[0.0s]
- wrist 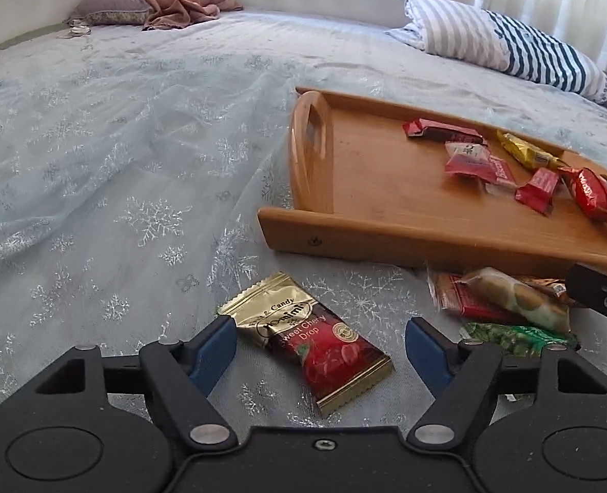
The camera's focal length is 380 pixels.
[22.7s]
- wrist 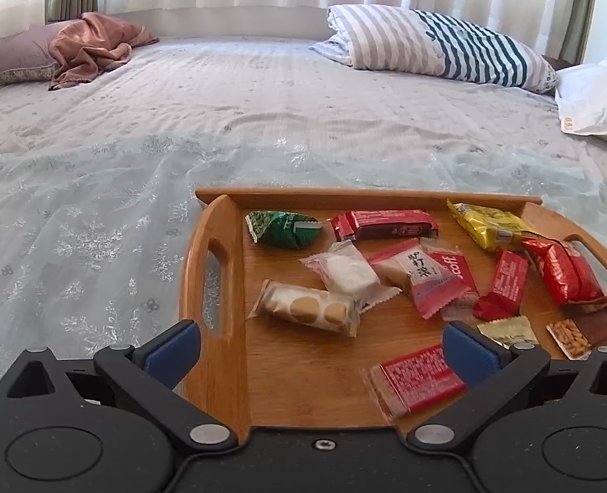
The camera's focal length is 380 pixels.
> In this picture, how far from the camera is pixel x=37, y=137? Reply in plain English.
466mm, roughly.
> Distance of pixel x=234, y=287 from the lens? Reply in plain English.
250mm or so.
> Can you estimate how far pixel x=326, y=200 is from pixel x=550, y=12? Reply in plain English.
1842mm or so.
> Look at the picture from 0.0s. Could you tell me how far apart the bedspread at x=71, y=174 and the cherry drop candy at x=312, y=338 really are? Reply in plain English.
The distance is about 206mm.
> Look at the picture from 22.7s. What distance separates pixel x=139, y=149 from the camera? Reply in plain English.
About 396mm from the camera.
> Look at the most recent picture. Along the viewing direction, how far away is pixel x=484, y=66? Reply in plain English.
Around 1107mm.
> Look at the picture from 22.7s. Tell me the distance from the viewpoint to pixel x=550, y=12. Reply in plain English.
Estimated at 1292mm.
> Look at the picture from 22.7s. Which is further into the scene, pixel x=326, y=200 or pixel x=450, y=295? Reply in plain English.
Looks like pixel x=326, y=200.
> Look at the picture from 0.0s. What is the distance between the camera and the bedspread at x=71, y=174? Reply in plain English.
Roughly 233mm.
